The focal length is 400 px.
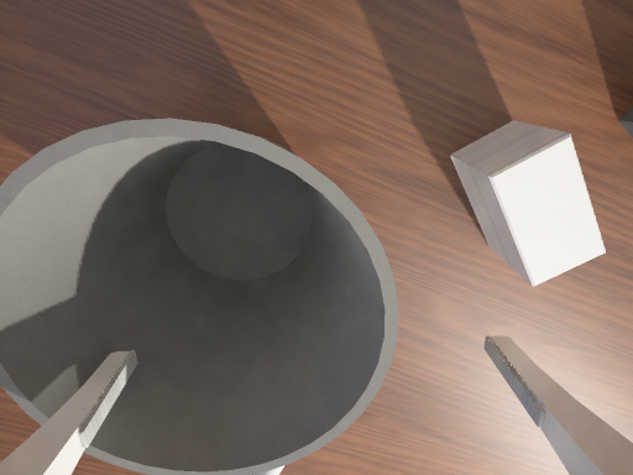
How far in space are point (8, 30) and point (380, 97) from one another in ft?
0.419

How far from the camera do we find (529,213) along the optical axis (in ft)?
0.418

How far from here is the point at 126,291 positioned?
5.03 inches

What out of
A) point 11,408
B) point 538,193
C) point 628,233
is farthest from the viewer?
point 11,408

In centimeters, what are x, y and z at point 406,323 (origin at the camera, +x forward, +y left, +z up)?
(18.4, -4.1, -4.0)

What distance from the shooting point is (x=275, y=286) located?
15.9 cm

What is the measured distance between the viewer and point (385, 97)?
0.146 m

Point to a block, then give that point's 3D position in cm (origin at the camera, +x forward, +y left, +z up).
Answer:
(531, 199), at (12.6, -6.8, 1.2)

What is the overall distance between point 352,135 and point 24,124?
0.120m

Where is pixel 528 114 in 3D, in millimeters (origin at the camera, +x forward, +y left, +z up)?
(150, -80, 46)

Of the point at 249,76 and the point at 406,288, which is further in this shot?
the point at 406,288

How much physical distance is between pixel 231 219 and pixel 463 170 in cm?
9.0

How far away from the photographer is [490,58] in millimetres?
142

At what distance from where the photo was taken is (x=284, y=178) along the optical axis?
0.497 feet

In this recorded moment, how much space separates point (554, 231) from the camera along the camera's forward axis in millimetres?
130

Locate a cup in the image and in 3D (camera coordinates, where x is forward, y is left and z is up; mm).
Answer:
(193, 296), at (151, 47, -22)

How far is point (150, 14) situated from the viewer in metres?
0.133

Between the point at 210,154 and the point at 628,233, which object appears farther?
the point at 628,233

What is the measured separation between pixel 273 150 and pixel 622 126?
15.2 centimetres
